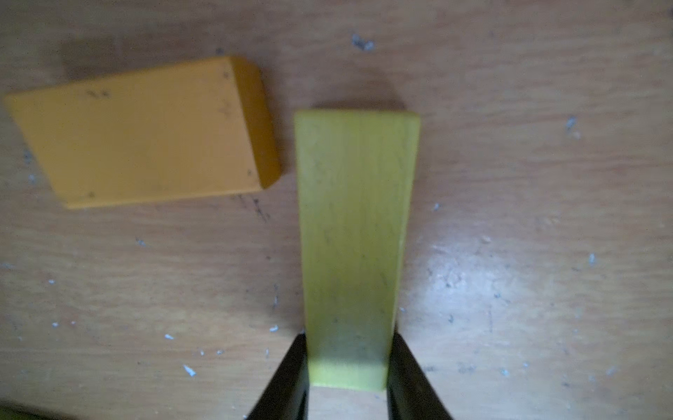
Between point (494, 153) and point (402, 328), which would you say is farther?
point (402, 328)

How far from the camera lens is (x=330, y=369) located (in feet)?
0.277

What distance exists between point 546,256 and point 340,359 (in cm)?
7.5

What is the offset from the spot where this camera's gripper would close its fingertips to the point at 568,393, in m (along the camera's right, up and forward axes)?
(0.094, -0.021, 0.004)

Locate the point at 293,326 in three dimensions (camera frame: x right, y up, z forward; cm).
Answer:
(-2.0, -4.3, 9.4)

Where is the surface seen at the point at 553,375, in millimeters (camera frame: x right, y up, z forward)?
(85, -62, 95)

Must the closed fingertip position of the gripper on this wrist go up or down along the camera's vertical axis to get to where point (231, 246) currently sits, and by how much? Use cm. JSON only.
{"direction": "up", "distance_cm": 3.9}

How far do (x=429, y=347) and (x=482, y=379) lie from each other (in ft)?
0.096

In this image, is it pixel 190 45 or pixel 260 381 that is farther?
pixel 260 381

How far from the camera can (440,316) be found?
87 millimetres

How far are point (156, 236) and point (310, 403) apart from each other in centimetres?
9.7

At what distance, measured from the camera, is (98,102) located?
0.056 meters

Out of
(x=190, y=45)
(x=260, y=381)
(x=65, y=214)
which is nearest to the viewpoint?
(x=190, y=45)

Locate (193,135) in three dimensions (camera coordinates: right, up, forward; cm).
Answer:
(-3.6, 1.7, 5.7)

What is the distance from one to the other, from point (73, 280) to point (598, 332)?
0.657ft

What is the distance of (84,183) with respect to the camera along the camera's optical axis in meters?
0.063

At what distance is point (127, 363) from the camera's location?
0.360 ft

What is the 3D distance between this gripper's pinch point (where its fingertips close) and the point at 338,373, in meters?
0.011

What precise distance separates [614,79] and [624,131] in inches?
0.53

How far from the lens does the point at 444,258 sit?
0.256 ft

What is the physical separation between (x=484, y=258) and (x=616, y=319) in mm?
55

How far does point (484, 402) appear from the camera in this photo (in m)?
0.104

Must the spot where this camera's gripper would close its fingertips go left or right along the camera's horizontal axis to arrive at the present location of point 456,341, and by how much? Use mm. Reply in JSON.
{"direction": "right", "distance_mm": 43}

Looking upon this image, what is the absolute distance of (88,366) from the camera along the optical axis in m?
0.113

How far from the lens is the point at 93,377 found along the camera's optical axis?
0.379 feet

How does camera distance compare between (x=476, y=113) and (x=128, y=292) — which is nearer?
(x=476, y=113)

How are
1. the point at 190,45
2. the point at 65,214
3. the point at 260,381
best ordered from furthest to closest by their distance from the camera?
the point at 260,381 > the point at 65,214 > the point at 190,45
